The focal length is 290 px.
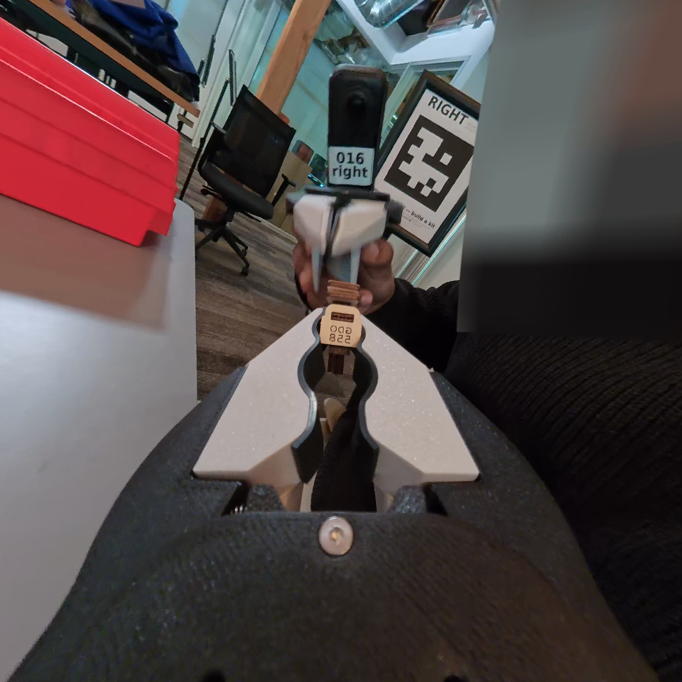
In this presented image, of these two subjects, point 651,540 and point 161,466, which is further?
point 651,540

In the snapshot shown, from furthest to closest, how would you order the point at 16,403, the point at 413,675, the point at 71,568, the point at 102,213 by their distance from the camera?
the point at 102,213
the point at 16,403
the point at 71,568
the point at 413,675

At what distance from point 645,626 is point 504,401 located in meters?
0.128

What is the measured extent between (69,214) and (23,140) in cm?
5.9

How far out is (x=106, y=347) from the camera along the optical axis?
0.196 meters

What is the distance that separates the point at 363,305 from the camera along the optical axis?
0.258 m

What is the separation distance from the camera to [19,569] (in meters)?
0.104

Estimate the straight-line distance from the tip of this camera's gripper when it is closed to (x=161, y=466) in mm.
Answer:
106

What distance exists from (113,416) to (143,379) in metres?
0.034

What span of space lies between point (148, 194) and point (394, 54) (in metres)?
4.614

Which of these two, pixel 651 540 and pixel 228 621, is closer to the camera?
pixel 228 621

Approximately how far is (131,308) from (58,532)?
0.171 metres

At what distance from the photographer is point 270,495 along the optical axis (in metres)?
0.059

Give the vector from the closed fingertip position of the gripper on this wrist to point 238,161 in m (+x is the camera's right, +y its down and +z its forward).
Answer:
(-0.752, -1.306, 1.955)

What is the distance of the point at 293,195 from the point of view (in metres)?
0.212

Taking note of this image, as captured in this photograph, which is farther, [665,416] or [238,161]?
[238,161]

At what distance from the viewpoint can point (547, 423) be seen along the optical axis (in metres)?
0.197

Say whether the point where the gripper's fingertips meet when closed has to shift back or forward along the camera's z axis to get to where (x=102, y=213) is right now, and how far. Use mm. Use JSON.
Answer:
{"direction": "forward", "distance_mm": 130}

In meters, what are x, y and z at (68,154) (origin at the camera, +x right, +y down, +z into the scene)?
(-0.233, -0.160, 0.245)

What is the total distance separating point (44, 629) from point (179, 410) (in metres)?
0.107

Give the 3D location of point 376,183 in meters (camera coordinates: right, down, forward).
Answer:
(0.087, -0.389, 0.705)

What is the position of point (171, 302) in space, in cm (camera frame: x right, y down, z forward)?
(-16.3, -3.7, 27.5)

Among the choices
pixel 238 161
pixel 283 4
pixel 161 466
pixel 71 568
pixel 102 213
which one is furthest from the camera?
pixel 283 4

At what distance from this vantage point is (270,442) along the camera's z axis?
71 mm

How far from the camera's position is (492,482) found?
63mm

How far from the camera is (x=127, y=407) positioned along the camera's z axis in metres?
0.173

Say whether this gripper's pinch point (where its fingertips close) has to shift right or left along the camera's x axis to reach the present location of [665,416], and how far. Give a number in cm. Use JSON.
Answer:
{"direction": "right", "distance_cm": 17.9}
